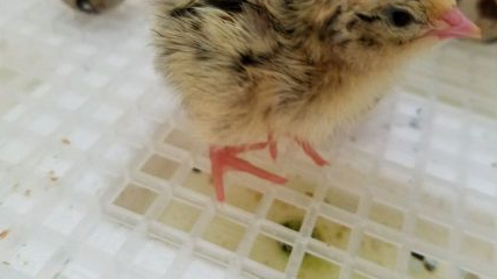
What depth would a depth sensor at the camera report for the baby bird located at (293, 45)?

~18.7 cm

